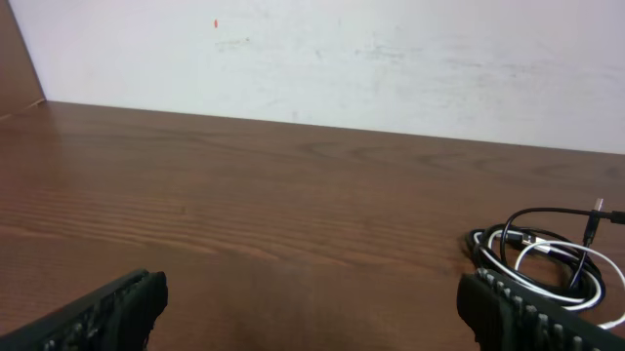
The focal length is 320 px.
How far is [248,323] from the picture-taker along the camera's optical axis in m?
0.260

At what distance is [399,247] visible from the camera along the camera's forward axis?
1.148ft

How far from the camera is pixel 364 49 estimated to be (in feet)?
1.782

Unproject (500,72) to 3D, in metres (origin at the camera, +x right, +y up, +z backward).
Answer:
(0.326, 0.183, -0.554)

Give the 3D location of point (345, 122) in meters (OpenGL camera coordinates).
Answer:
(0.058, 0.104, -0.615)

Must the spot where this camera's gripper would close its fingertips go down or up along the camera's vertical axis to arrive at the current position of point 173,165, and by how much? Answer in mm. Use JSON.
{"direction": "up", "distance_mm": 49}

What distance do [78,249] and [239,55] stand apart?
39.1 cm

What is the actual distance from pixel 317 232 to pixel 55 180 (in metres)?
0.344

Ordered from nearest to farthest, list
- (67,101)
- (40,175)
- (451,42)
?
(40,175) → (451,42) → (67,101)

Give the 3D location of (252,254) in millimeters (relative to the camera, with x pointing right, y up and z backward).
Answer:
(-64, -80, -323)

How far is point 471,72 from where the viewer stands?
21.88 inches

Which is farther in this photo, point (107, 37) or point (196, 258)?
point (107, 37)

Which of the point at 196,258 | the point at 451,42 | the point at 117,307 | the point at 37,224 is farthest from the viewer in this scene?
the point at 451,42

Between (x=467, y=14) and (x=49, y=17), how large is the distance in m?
0.702

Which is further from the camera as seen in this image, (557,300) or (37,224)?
(37,224)

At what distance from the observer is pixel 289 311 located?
10.69 inches

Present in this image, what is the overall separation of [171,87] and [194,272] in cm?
42.2

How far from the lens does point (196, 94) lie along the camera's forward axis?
0.599 m

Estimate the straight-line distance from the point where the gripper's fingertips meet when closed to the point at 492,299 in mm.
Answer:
49

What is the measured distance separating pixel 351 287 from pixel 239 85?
432 millimetres

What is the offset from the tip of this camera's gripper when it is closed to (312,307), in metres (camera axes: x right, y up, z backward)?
(-0.002, -0.081, -0.182)

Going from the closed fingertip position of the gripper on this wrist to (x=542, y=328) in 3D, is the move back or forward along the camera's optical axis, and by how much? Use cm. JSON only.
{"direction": "back", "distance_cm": 2.9}

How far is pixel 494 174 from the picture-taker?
508 mm

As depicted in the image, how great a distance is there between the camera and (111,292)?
0.077 metres

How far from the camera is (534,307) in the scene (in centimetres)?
6.9

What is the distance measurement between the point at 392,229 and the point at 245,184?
0.653ft

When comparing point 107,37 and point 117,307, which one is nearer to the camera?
point 117,307
